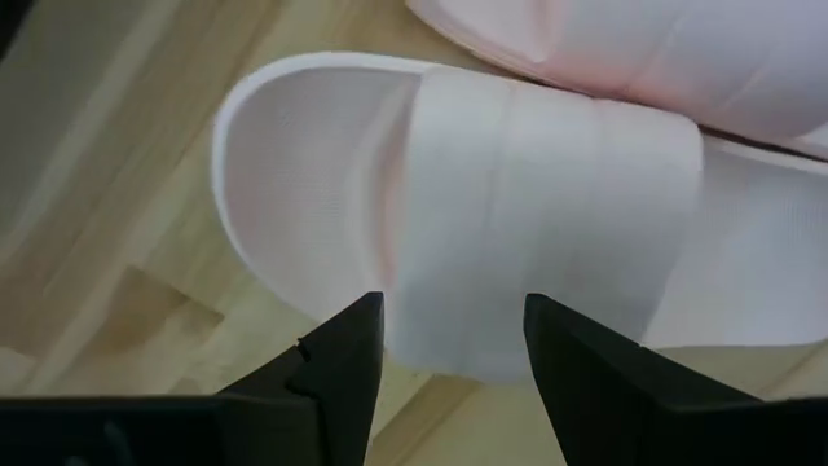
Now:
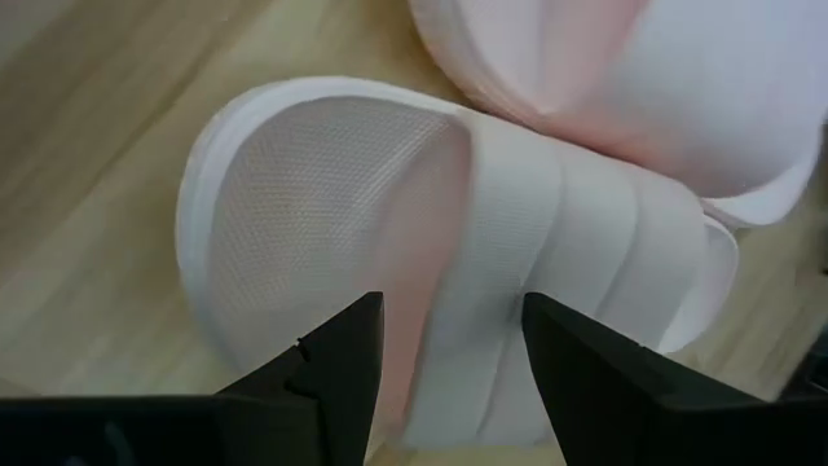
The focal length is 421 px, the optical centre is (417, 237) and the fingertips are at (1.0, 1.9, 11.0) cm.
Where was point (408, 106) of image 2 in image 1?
[376, 71]
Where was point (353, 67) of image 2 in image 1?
[364, 44]
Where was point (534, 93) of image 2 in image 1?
[527, 43]
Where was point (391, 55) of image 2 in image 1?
[399, 28]
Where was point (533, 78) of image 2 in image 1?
[525, 29]
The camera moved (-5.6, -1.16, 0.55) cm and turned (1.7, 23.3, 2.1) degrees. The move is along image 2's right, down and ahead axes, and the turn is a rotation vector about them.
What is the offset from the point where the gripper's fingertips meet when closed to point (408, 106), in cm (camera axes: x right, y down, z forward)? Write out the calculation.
In image 1: (376, 71)
Lens distortion: small
Without the rotation = (376, 71) rotated by (-1.7, -23.3, -2.1) degrees = (180, 69)
Disparity in x = 180 - 408 = -228 px
Pixels from centre = 180 - 417 = -237 px
Depth = (focal length * move right - pixels from centre * move ahead) / disparity = (421 * (-5.6) - (-237) * 0.55) / (-228) = (-2357.6 - (-130.35)) / (-228) = -2227.25 / (-228) = 9.8 cm
Right of the camera = (x - centre x) * depth / focal length = (408 - 417) * 9.8 / 421 = -0.2 cm
Down from the camera = (y - centre y) * depth / focal length = (106 - 237) * 9.8 / 421 = -3.0 cm
Offset = (right, down, depth) - fingertips = (-0.2, -3.0, 9.8) - (1.0, 1.9, 11.0) = (-1.2, -4.9, -1.2) cm
Between the fingers? no
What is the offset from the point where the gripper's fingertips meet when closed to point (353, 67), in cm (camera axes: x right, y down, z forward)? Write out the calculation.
In image 1: (364, 44)
Lens distortion: small
Without the rotation = (364, 44) rotated by (-1.7, -23.3, -2.1) degrees = (163, 37)
Disparity in x = 163 - 353 = -190 px
Pixels from centre = 163 - 417 = -254 px
Depth = (focal length * move right - pixels from centre * move ahead) / disparity = (421 * (-5.6) - (-254) * 0.55) / (-190) = (-2357.6 - (-139.7)) / (-190) = -2217.9 / (-190) = 11.7 cm
Right of the camera = (x - centre x) * depth / focal length = (353 - 417) * 11.7 / 421 = -1.8 cm
Down from the camera = (y - centre y) * depth / focal length = (67 - 237) * 11.7 / 421 = -4.7 cm
Offset = (right, down, depth) - fingertips = (-1.8, -4.7, 11.7) - (1.0, 1.9, 11.0) = (-2.8, -6.6, 0.7) cm
Between the fingers? no
